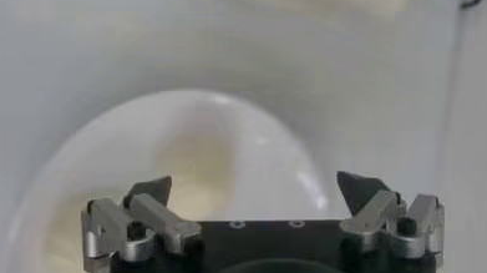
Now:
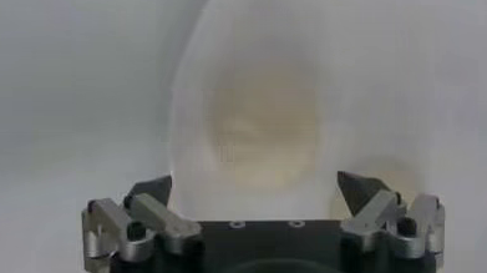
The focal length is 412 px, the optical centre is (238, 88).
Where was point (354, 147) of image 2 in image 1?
hidden
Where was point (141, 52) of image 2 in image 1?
[5, 166]
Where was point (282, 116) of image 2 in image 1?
hidden
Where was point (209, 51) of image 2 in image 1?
[59, 178]
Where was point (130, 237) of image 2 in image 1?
on the gripper
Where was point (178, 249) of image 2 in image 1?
on the gripper
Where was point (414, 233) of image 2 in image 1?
on the gripper
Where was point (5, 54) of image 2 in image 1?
out of view
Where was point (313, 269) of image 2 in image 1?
on the gripper
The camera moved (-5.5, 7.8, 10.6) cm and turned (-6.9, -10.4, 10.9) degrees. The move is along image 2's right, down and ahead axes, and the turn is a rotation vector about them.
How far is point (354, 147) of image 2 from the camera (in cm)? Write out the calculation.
Same point in image 1: hidden, so can't triangulate
Depth by eye ≈ 30.9 cm
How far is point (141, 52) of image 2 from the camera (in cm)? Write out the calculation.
Same point in image 1: (5, 166)
Lens distortion: small
With the camera's turn undone = (5, 166) rotated by (6.9, 10.4, -10.9) degrees = (111, 143)
Parallax in y = 143 − 52 = 91 px
Pixels from centre = 143 − 88 = 55 px
Depth = (focal length × move down − pixels from centre × move ahead) / parallax = (412 × 7.8 − 55 × 10.6) / 91 = (3213.6 − 583) / 91 = 2630.6 / 91 = 28.9 cm
